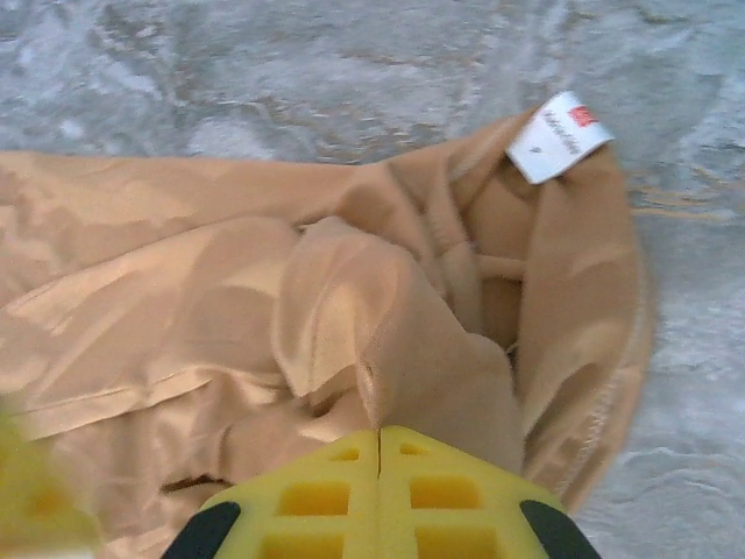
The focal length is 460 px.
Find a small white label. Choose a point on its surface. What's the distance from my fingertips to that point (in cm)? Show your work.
Where the fingertips would meet: pixel (379, 452), depth ≈ 9.3 cm
Small white label: pixel (562, 133), depth ≈ 16.4 cm
Forward = object depth - fingertip depth = 16.4 - 9.3 = 7.1 cm
Right of the fingertips ≈ 6.8 cm
Down from the fingertips ≈ -8.9 cm
Total distance = √(forward² + right² + down²) = √(7.1² + 6.8² + (-8.9)²) = 13.3 cm
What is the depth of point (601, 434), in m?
0.154
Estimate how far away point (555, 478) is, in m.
0.156
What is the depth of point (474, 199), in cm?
18.2
